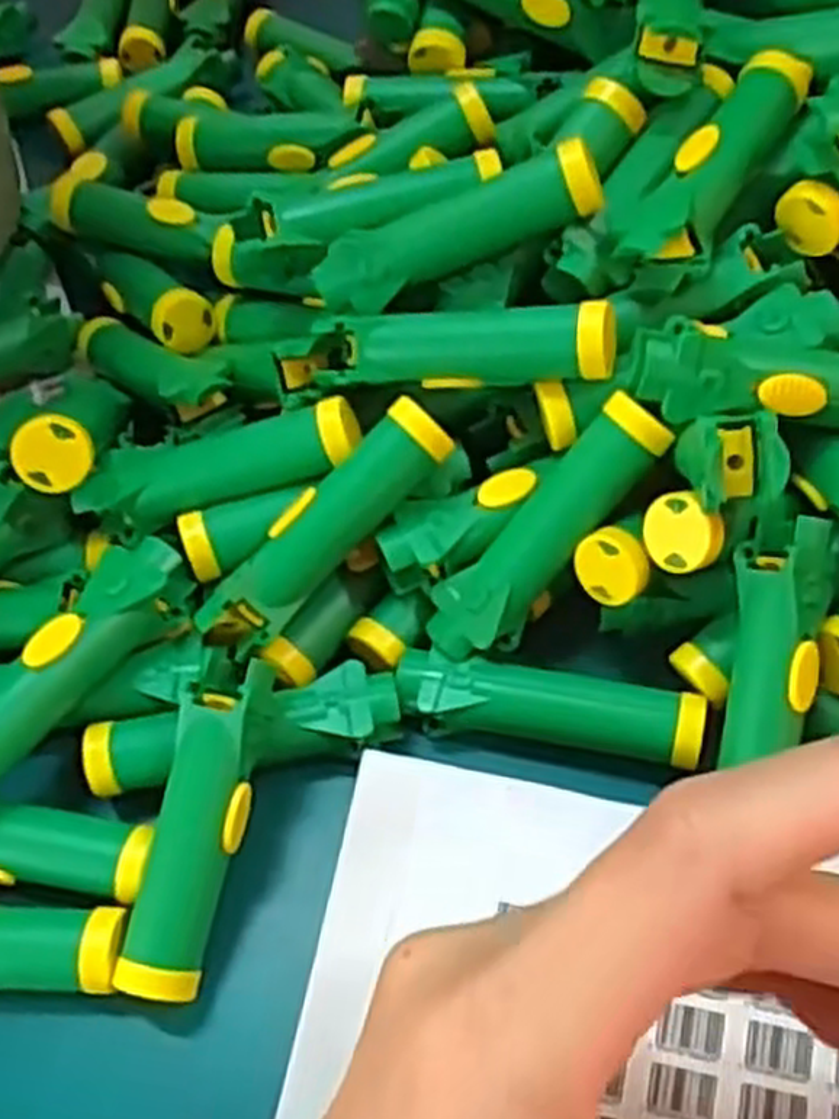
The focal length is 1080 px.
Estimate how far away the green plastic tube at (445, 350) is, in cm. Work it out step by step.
Endpoints: (308, 357), (617, 337)
Physical size ≈ 8.2 cm
Size in pixels = sqrt((617 - 308)^2 + (357 - 337)^2) = 310 px
Distance from the camera = focal length * physical size / size in pixels = 1080 * 8.2 / 310 = 28.6 cm
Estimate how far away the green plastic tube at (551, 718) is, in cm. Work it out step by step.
Endpoints: (395, 678), (706, 730)
Physical size ≈ 8.3 cm
Size in pixels = sqrt((706 - 395)^2 + (730 - 678)^2) = 315 px
Distance from the camera = focal length * physical size / size in pixels = 1080 * 8.3 / 315 = 28.5 cm
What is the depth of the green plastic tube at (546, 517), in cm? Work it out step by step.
Endpoints: (657, 418), (441, 651)
Physical size ≈ 8.4 cm
Size in pixels = sqrt((657 - 441)^2 + (651 - 418)^2) = 318 px
Distance from the camera = focal length * physical size / size in pixels = 1080 * 8.4 / 318 = 28.5 cm
